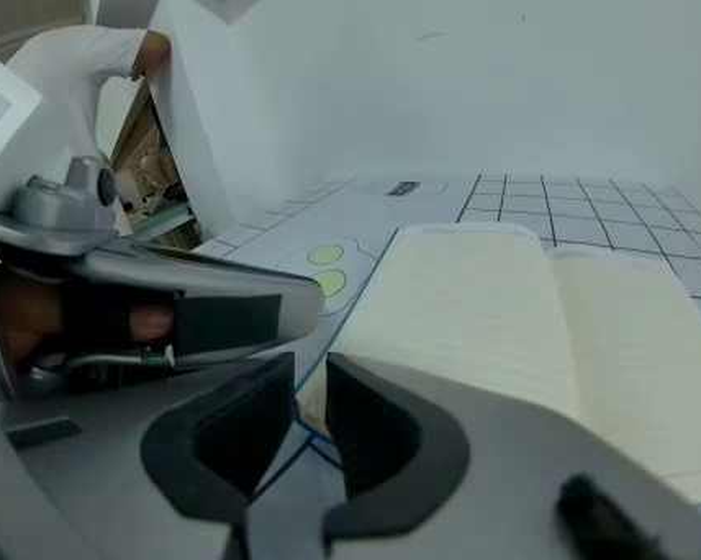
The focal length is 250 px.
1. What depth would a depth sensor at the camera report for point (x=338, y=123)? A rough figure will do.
Around 54 centimetres.
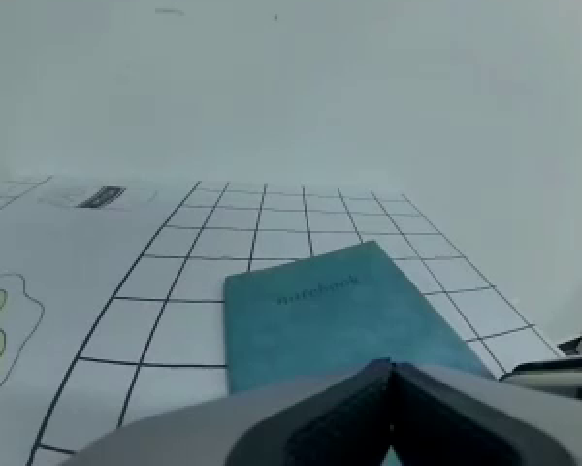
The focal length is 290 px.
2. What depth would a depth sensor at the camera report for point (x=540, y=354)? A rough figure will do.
Around 18 centimetres.
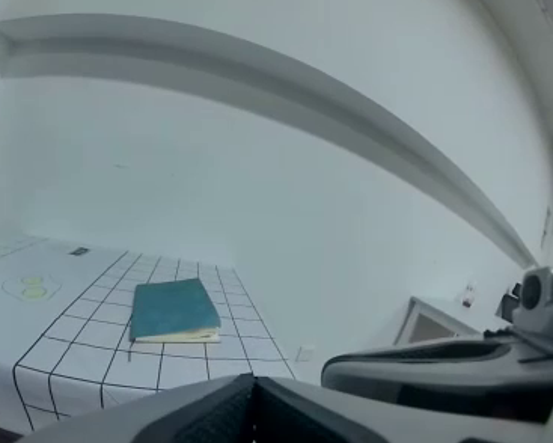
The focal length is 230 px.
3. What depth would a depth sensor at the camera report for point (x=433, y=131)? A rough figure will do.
Around 91 centimetres.
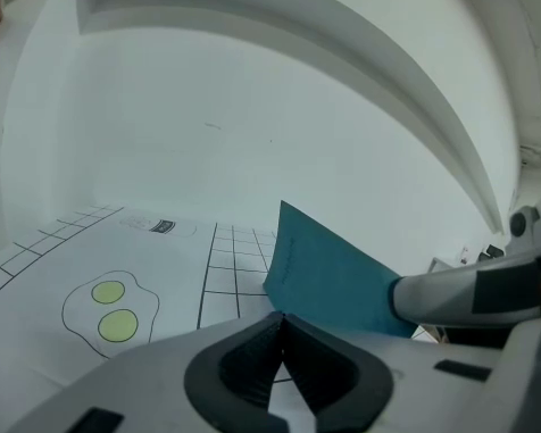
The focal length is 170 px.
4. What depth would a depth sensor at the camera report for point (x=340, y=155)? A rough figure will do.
Around 56 centimetres.
